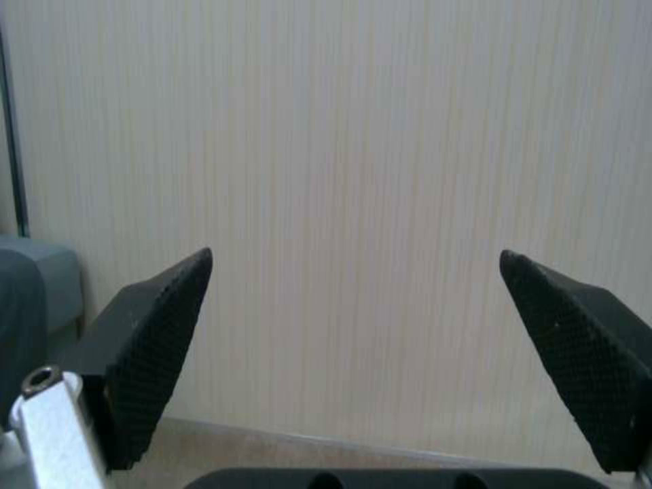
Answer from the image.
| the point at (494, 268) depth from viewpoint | 56 cm |
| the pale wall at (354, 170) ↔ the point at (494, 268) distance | 27 cm |
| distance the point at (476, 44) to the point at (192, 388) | 69 cm |
